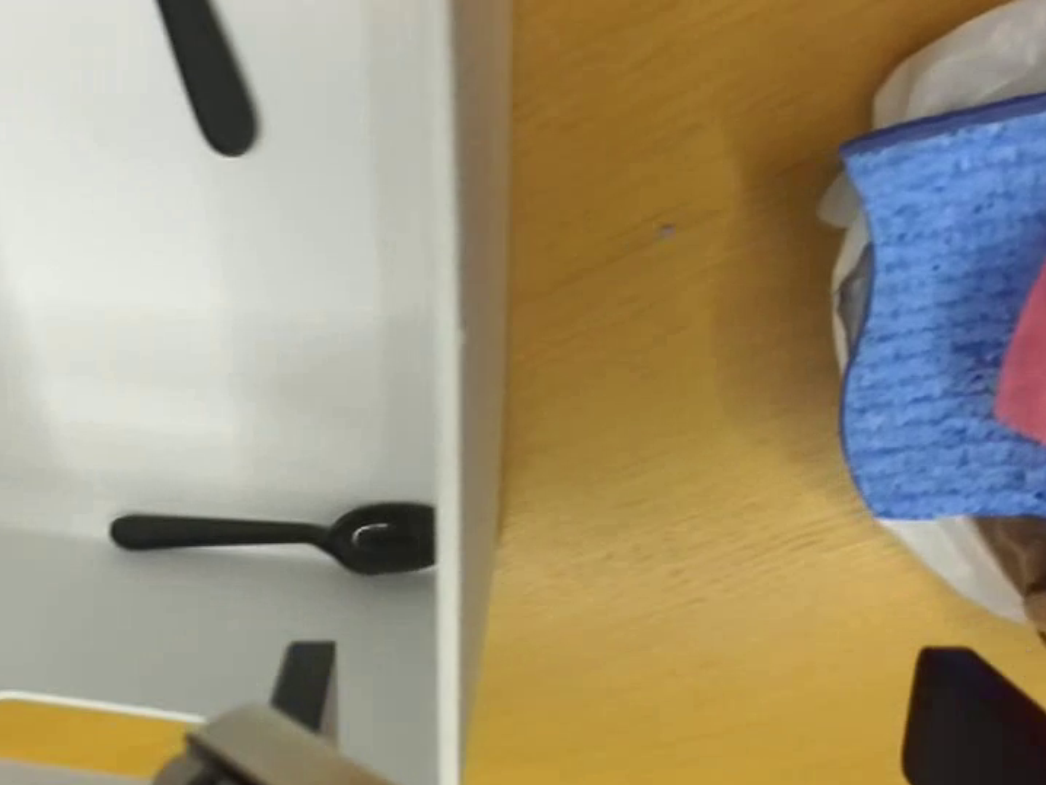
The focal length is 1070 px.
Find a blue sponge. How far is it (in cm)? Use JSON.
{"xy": [966, 176], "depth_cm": 28.3}
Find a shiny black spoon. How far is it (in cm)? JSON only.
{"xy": [378, 541], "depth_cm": 44.4}
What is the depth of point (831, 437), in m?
0.386
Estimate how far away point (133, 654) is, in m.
0.428
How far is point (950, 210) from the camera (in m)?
0.289
